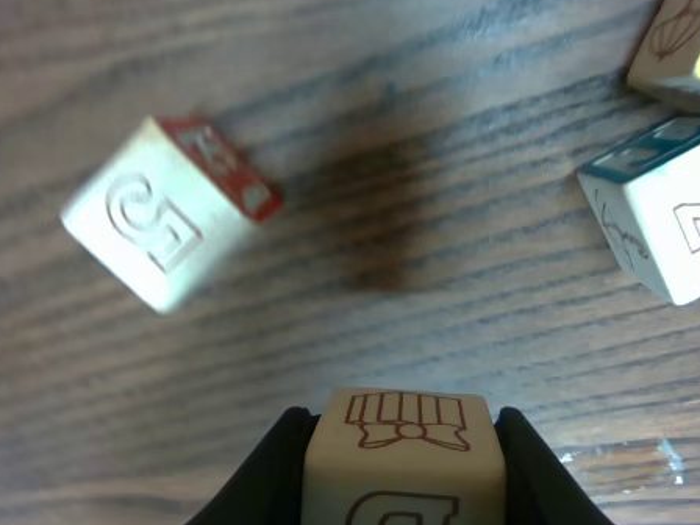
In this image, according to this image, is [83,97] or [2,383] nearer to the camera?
[83,97]

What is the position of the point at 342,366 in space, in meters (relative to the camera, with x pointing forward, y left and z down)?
(0.146, 0.002, 0.030)

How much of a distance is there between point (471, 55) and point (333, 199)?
49 millimetres

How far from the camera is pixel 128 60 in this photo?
0.424ft

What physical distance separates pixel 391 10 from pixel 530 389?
0.11 meters

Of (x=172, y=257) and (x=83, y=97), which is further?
(x=83, y=97)

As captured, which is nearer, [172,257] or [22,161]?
[172,257]

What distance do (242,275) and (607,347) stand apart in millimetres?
103

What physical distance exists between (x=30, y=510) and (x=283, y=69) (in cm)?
16.1

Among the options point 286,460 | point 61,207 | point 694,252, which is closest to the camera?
point 286,460

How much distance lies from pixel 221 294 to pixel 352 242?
0.04 m

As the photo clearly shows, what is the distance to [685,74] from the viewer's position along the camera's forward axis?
3.58 inches

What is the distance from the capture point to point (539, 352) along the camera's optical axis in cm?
13.9

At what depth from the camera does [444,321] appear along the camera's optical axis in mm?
139

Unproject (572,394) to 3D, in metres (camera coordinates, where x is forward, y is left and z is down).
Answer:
(0.142, -0.064, 0.038)

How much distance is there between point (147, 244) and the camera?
109mm

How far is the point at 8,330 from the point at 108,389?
0.03 metres

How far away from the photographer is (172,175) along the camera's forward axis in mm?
105

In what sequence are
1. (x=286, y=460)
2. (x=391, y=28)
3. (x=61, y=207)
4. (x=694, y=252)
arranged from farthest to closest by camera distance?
(x=61, y=207)
(x=391, y=28)
(x=694, y=252)
(x=286, y=460)

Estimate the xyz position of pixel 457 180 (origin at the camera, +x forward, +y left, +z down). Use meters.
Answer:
(0.128, -0.028, -0.021)

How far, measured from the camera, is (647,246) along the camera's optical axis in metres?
0.10

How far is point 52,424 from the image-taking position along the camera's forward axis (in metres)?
0.16

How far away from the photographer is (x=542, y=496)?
0.06 meters
